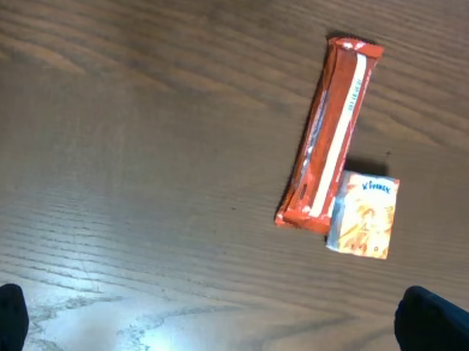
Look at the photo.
1. How far left or right should I steer the arm to line up with the orange-and-white packet near column 306, row 206?
I'd say 8.8 centimetres right.
2. I'd like the distance from the camera to the orange-and-white packet near column 306, row 206.
34.9 centimetres or so.
